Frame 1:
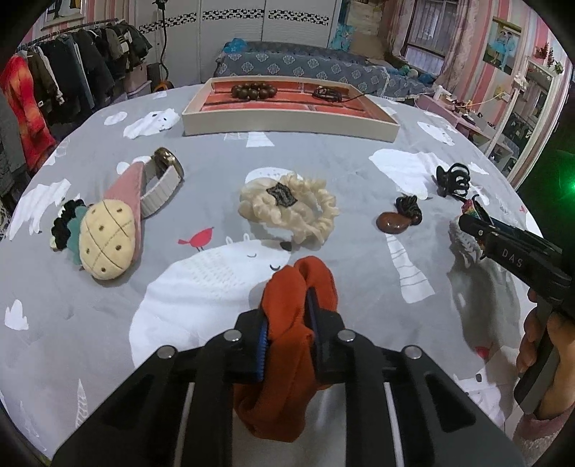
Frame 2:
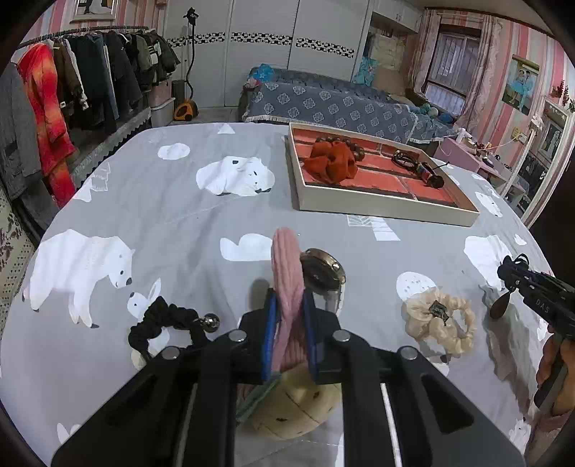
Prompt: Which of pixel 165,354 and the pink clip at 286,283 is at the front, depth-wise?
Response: Closer: pixel 165,354

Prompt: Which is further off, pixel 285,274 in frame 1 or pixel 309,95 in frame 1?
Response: pixel 309,95 in frame 1

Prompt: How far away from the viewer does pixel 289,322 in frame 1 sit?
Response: Estimated at 9.3 cm.

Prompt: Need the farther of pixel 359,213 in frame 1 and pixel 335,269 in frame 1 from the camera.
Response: Pixel 359,213 in frame 1 is the more distant one.

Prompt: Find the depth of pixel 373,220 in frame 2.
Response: Looks like 27.1 cm.

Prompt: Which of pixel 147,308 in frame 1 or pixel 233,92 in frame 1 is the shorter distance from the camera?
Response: Pixel 147,308 in frame 1, I think.

